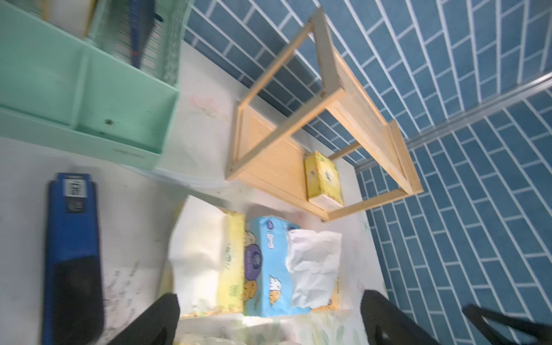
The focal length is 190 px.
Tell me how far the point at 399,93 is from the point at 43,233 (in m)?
0.782

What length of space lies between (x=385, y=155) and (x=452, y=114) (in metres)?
0.617

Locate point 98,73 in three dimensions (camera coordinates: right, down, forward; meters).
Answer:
(-0.179, -0.109, 0.202)

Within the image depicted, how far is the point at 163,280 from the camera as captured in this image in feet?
0.743

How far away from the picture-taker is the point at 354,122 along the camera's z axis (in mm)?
251

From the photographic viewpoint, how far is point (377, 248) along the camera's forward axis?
776mm

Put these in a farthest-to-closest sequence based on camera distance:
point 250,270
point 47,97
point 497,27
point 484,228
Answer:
point 484,228
point 497,27
point 250,270
point 47,97

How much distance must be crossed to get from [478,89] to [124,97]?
902 mm

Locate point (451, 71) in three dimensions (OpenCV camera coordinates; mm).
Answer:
(495, -290, 526)

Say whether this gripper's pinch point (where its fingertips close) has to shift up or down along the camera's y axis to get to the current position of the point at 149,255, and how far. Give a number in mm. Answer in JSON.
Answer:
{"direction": "down", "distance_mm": 30}

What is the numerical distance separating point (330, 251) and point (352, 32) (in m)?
0.435

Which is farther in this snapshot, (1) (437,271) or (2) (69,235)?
(1) (437,271)

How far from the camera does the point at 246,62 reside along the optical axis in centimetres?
47.3

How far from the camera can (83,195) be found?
7.23 inches

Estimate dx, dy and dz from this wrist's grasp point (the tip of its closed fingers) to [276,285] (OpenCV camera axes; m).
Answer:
(0.009, 0.085, 0.185)

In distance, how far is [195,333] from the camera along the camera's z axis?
0.243 m

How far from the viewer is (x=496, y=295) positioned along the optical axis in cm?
53.0

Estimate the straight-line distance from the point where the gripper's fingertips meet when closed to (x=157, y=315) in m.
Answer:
0.048

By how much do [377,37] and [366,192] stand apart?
0.547m

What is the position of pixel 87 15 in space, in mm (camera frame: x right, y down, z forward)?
(-204, -179, 217)

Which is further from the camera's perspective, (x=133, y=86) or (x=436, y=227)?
(x=436, y=227)

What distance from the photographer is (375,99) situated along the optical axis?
23.33 inches

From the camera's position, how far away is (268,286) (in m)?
0.274

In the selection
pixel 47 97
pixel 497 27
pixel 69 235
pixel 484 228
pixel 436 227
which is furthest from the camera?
pixel 436 227

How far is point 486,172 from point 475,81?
26.4cm

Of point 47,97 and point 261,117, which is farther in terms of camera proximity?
point 261,117

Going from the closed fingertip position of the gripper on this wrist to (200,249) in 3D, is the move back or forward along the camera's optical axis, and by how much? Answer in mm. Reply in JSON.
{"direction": "forward", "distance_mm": 139}
